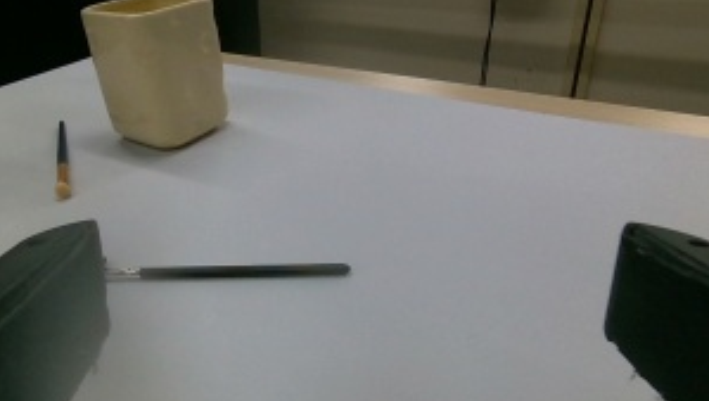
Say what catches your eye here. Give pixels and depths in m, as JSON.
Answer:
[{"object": "black brush", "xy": [228, 271], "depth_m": 0.275}, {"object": "cup", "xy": [157, 67], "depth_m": 0.373}]

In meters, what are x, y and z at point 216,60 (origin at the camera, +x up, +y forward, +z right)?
(0.115, 0.415, -0.114)

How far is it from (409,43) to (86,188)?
1.389 meters

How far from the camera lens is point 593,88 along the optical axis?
1456 mm

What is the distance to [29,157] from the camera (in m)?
0.411

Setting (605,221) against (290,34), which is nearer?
(605,221)

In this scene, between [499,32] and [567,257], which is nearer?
[567,257]

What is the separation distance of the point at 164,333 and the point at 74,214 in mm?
145

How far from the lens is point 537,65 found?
1.483m

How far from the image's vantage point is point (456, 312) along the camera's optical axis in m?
0.250

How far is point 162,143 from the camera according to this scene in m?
0.405

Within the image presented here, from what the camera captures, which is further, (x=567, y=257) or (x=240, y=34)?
(x=240, y=34)

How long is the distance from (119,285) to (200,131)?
0.184 metres

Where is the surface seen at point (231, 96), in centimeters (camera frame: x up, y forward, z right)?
(10.7, 51.8, -12.7)

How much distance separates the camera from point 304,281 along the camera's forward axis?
0.270 metres

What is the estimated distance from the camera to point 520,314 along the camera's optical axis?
24.8cm

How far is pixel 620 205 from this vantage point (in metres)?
0.325

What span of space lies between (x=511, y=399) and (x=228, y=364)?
0.118 meters
